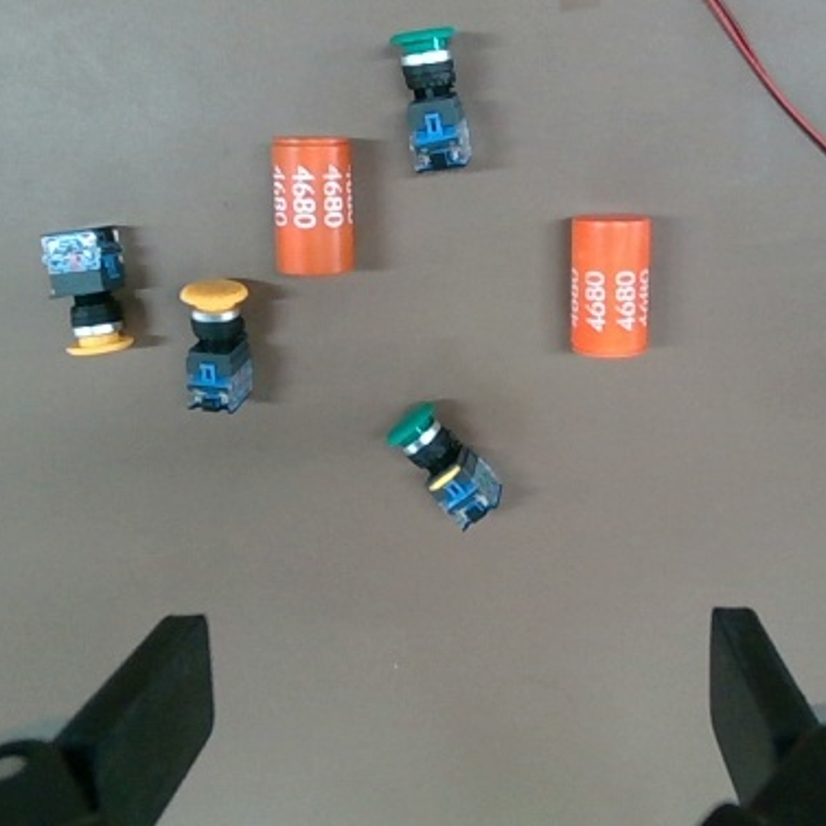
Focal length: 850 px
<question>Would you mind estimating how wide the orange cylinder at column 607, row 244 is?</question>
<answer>4.4 cm</answer>
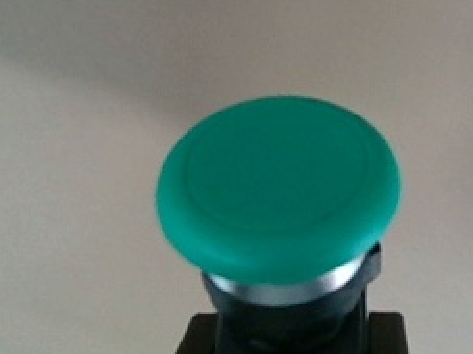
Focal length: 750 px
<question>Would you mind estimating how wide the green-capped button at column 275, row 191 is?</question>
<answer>3.9 cm</answer>
